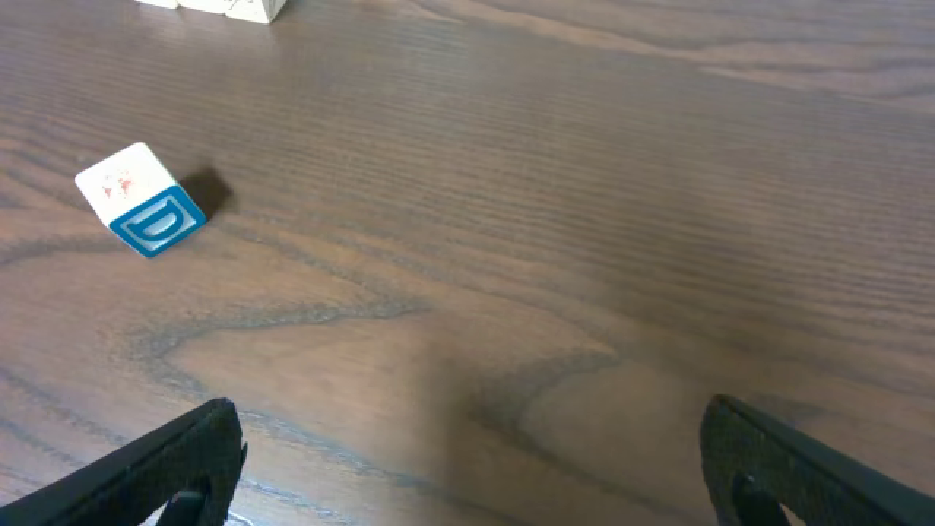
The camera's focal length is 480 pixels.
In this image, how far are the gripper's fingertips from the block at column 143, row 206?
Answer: 16.5 cm
